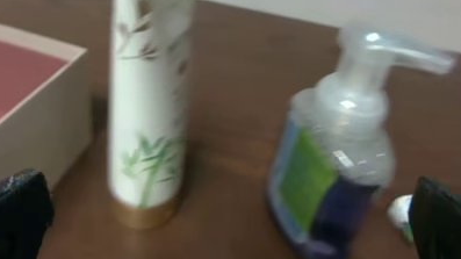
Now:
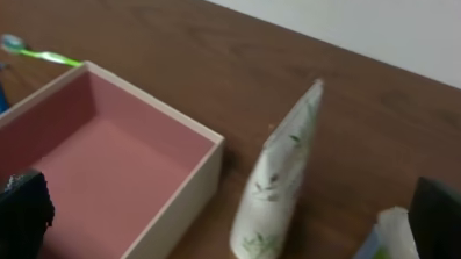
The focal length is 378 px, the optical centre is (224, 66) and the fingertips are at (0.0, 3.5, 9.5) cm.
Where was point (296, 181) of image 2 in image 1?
[181, 43]
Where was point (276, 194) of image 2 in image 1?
[152, 44]
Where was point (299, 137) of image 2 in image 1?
out of view
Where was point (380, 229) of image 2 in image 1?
[294, 111]
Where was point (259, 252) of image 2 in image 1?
[149, 176]
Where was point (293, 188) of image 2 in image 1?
[177, 55]
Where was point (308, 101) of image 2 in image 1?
out of view
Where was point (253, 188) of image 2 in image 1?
[117, 39]
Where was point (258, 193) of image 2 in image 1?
[125, 46]
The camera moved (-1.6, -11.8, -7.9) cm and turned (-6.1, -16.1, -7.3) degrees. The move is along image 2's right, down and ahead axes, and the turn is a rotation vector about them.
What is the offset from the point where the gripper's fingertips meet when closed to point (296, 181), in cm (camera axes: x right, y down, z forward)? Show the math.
Same point in image 1: (181, 43)
Lens distortion: small
With the camera's turn undone = (181, 43) rotated by (6.1, 16.1, 7.3) degrees = (294, 3)
Disparity in y = 3 - 181 = -178 px
Pixels from centre = 3 - 66 = -63 px
Depth = (focal length * move down - pixels from centre * move ahead) / disparity = (378 * (-11.8) - (-63) * (-7.9)) / (-178) = (-4460.4 - 497.7) / (-178) = -4958.1 / (-178) = 27.9 cm
Right of the camera = (x - centre x) * depth / focal length = (296 - 224) * 27.9 / 378 = 5.3 cm
Down from the camera = (y - centre y) * depth / focal length = (181 - 66) * 27.9 / 378 = 8.5 cm
From the fingertips = (right, down, depth) - fingertips = (5.3, 8.5, 27.9) - (0.0, 3.5, 9.5) = (5.3, 5.0, 18.4) cm
If I closed now, would that point be between the fingertips? no
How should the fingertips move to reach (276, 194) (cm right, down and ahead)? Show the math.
Same point in image 1: (152, 44)
Lens distortion: small
With the camera's turn undone = (152, 44) rotated by (6.1, 16.1, 7.3) degrees = (265, 1)
Disparity in y = 1 - 194 = -193 px
Pixels from centre = 1 - 66 = -65 px
Depth = (focal length * move down - pixels from centre * move ahead) / disparity = (378 * (-11.8) - (-65) * (-7.9)) / (-193) = (-4460.4 - 513.5) / (-193) = -4973.9 / (-193) = 25.8 cm
Right of the camera = (x - centre x) * depth / focal length = (276 - 224) * 25.8 / 378 = 3.5 cm
Down from the camera = (y - centre y) * depth / focal length = (194 - 66) * 25.8 / 378 = 8.7 cm
From the fingertips = (right, down, depth) - fingertips = (3.5, 8.7, 25.8) - (0.0, 3.5, 9.5) = (3.5, 5.2, 16.3) cm
If I closed now, would that point be between the fingertips? no
